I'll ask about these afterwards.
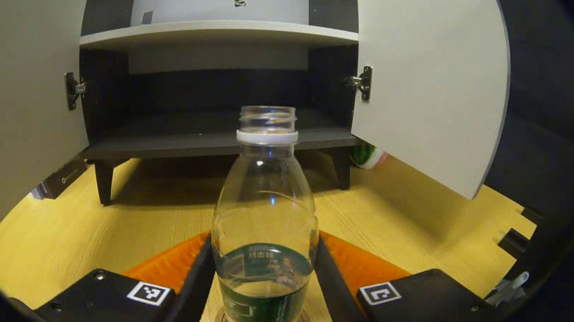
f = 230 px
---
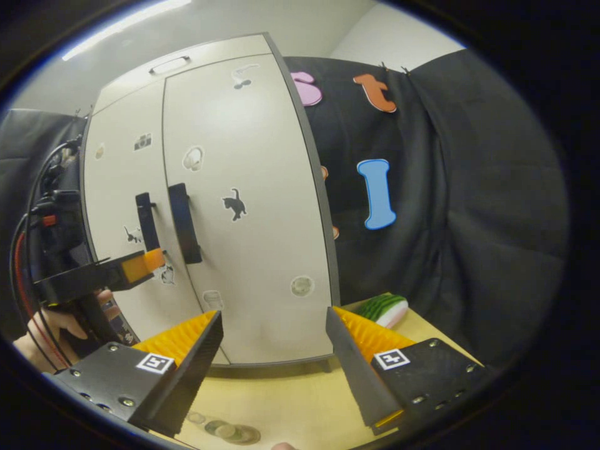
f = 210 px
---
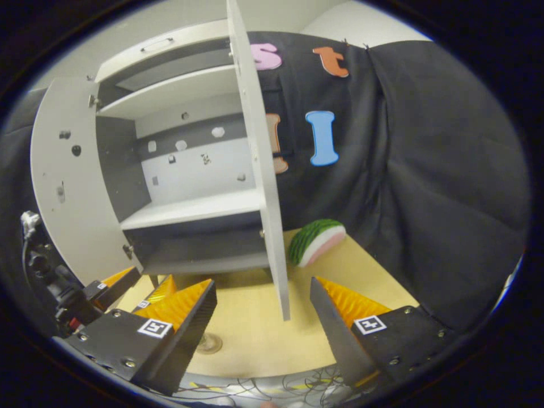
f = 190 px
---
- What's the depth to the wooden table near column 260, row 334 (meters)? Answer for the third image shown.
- The depth is 0.381m.
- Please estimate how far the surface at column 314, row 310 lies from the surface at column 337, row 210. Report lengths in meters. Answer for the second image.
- 0.424m
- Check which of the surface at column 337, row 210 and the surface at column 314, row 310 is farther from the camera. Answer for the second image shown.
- That would be the surface at column 337, row 210.
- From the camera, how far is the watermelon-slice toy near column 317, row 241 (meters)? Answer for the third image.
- I'd estimate 0.599m.
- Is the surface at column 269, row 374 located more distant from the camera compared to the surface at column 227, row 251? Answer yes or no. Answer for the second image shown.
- yes
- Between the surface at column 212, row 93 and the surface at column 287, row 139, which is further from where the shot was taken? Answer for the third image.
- The surface at column 287, row 139 is the farther one.
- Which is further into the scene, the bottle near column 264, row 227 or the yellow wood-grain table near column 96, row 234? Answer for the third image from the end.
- Probably the yellow wood-grain table.
